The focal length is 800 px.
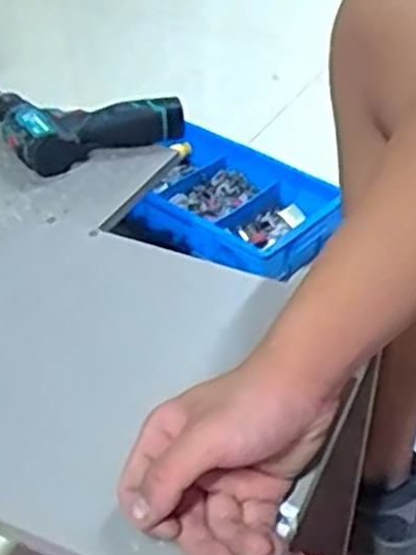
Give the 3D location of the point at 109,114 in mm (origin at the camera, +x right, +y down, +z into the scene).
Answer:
(-113, -190, 937)

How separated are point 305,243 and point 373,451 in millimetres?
399

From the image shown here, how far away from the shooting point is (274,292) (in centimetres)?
59.7

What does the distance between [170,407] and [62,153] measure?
550 mm

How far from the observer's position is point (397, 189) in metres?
0.373

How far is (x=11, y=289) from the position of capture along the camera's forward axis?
2.512 ft

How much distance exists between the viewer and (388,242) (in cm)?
38.3

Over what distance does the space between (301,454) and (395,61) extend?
0.836 ft

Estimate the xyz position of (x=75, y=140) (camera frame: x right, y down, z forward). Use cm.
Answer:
(-14.9, -15.6, 91.7)

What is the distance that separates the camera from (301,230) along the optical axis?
1.073m

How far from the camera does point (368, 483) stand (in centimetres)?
73.4

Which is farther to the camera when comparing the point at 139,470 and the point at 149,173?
the point at 149,173

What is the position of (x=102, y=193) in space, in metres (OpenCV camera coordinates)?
(-0.117, -0.095, 0.902)

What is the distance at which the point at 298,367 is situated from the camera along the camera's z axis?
1.341ft

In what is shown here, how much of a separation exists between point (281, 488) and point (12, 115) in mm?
629

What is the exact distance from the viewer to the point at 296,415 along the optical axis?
417mm

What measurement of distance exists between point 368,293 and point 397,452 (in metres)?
0.374

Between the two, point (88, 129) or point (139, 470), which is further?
point (88, 129)

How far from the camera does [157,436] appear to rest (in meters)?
0.439

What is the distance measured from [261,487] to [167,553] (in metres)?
0.060
